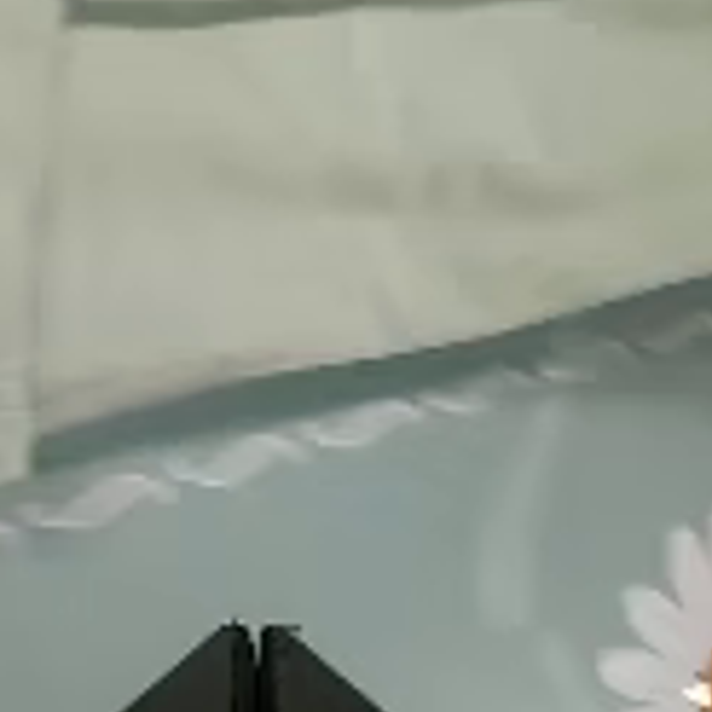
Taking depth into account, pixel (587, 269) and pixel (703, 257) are 4.3 cm apart.
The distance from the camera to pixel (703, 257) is 39.6 cm.
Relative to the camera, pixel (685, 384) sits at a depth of 39.6 cm.
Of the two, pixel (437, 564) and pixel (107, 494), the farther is pixel (437, 564).
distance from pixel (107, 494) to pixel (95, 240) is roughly 5.5 cm
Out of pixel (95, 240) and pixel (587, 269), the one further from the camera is pixel (587, 269).
